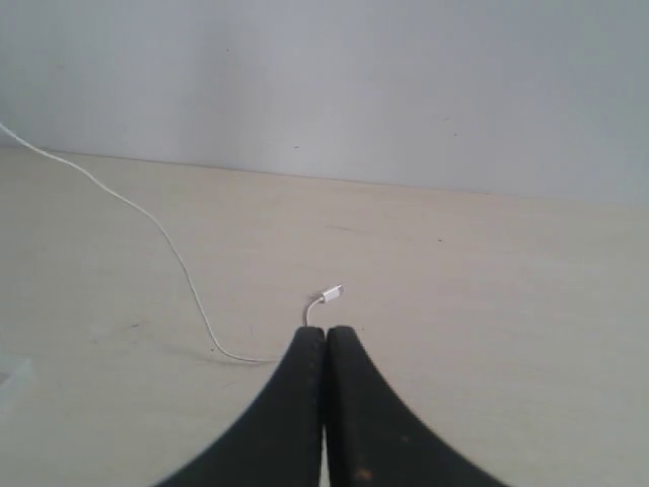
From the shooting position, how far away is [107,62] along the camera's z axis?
671 mm

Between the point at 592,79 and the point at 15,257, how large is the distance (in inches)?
25.50

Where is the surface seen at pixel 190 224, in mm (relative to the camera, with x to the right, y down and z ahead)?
(-146, 0, 550)

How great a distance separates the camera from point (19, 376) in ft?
1.141

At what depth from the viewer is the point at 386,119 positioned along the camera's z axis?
65.2 cm

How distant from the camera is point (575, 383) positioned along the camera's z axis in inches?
15.03

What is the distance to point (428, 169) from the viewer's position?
680 millimetres

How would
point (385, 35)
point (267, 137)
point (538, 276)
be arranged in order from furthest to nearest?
point (267, 137) → point (385, 35) → point (538, 276)

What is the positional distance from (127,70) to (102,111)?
0.245ft

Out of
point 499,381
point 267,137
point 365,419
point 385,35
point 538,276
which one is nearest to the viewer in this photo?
point 365,419

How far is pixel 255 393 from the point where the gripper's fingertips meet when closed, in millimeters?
250

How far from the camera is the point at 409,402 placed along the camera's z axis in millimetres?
353

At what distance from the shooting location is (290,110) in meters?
0.665

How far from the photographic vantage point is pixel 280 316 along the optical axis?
42.5 cm

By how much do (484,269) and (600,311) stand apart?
10.9 centimetres

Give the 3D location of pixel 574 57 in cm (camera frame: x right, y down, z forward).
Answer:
(29.1, -19.3, 58.3)

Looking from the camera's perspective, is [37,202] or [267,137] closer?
[37,202]

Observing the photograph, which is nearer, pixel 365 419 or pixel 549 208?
pixel 365 419

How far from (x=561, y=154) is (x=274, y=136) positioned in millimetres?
375

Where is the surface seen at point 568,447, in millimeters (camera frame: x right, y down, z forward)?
(160, 146, 330)

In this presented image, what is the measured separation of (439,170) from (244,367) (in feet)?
1.366

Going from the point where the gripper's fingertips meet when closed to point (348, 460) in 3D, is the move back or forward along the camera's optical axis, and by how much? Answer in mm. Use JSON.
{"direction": "back", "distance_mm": 53}

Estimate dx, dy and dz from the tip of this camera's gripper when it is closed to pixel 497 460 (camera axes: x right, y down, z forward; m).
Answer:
(0.108, 0.115, 0.198)

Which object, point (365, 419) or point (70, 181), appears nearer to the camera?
point (365, 419)

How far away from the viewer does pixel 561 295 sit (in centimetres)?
48.3

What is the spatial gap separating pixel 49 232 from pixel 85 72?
0.276 metres

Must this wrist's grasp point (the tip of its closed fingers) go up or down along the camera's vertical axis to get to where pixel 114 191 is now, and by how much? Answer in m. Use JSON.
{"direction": "up", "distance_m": 0.074}
